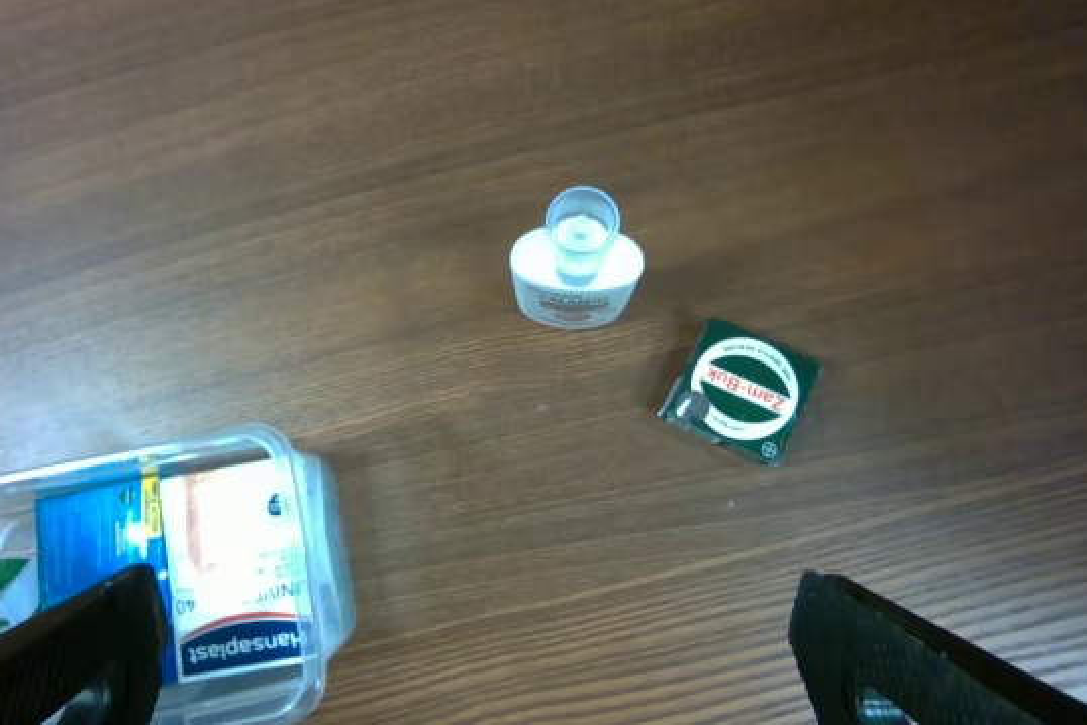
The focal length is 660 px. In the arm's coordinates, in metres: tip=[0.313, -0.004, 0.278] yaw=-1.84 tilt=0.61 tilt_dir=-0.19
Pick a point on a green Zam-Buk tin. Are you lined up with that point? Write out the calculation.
Green Zam-Buk tin: at (740, 392)
Going straight down, the gripper lands at: (524, 509)
Gap right in the picture ≈ 0.117 m
Gap up in the picture ≈ 0.064 m
Picture right, in the arm's axes = (cos(yaw), sin(yaw)) = (cos(-1.84), sin(-1.84)) = (-0.266, -0.964)
Picture up, in the arm's axes = (-sin(yaw), cos(yaw)) = (0.964, -0.266)
Move = gap right * picture right + gap up * picture up = 0.117 * (-0.266, -0.964) + 0.064 * (0.964, -0.266) = (0.031, -0.130) m
Goal = tip + move = (0.313, -0.004) + (0.031, -0.130) = (0.344, -0.134) m
Distance to move = sqrt(0.031^2 + (-0.130)^2) = 0.134 m
Lined up (within 0.02 m)? 0.134 >= 0.02, so no
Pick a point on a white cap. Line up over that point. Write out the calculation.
White cap: at (574, 271)
Going straight down, the gripper lands at: (524, 509)
Gap right in the picture ≈ 0.023 m
Gap up in the picture ≈ 0.109 m
Picture right, in the arm's axes = (cos(yaw), sin(yaw)) = (cos(-1.84), sin(-1.84)) = (-0.266, -0.964)
Picture up, in the arm's axes = (-sin(yaw), cos(yaw)) = (0.964, -0.266)
Move = gap right * picture right + gap up * picture up = 0.023 * (-0.266, -0.964) + 0.109 * (0.964, -0.266) = (0.099, -0.051) m
Goal = tip + move = (0.313, -0.004) + (0.099, -0.051) = (0.412, -0.055) m
Distance to move = sqrt(0.099^2 + (-0.051)^2) = 0.111 m
Lined up before the move (within 0.02 m)? 0.111 >= 0.02, so no
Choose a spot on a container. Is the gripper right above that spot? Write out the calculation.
Container: at (318, 528)
Going straight down, the gripper lands at: (524, 509)
Gap right in the picture ≈ -0.113 m
Gap up in the picture ≈ -0.011 m
Picture right, in the arm's axes = (cos(yaw), sin(yaw)) = (cos(-1.84), sin(-1.84)) = (-0.266, -0.964)
Picture up, in the arm's axes = (-sin(yaw), cos(yaw)) = (0.964, -0.266)
Move = gap right * picture right + gap up * picture up = -0.113 * (-0.266, -0.964) + (-0.011) * (0.964, -0.266) = (0.019, 0.112) m
Goal = tip + move = (0.313, -0.004) + (0.019, 0.112) = (0.332, 0.108) m
Distance to move = sqrt(0.019^2 + 0.112^2) = 0.114 m
Lined up (within 0.02 m)? 0.114 >= 0.02, so no
